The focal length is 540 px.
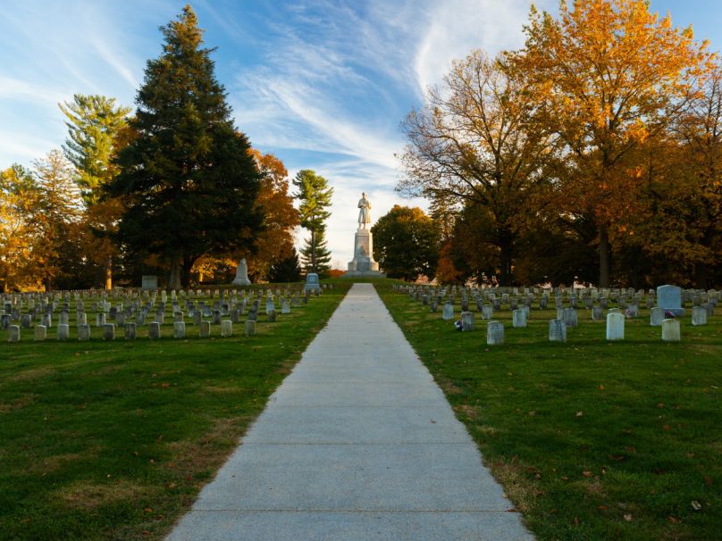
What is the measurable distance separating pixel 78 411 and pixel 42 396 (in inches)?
39.9

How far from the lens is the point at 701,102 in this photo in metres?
29.4

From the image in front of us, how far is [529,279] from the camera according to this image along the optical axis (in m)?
42.4

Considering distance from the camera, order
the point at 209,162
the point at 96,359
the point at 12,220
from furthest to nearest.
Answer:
the point at 12,220
the point at 209,162
the point at 96,359

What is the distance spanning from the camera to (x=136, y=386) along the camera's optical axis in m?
7.48

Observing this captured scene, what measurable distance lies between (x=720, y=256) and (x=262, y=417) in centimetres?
3202

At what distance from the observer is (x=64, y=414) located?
6.17 m

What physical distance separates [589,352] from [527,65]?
21.9 meters

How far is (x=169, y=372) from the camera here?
327 inches

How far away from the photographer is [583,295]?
20763 mm

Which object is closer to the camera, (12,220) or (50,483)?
(50,483)

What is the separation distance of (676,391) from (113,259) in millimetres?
47731

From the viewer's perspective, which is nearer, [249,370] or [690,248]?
[249,370]

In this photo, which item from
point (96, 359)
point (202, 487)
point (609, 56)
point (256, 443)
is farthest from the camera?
point (609, 56)

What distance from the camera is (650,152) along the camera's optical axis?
2659 cm

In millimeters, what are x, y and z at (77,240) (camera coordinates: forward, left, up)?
(42887, 22626, 2391)

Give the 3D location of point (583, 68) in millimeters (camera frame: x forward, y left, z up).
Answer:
(26109, -10932, 9921)

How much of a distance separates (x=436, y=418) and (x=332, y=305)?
1635 cm

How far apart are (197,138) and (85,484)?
30306 millimetres

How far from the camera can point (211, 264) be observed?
148 feet

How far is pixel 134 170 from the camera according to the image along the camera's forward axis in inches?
1271

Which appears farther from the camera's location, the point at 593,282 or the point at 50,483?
the point at 593,282

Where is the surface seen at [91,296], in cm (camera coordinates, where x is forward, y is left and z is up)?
(2816, 1410, -138)
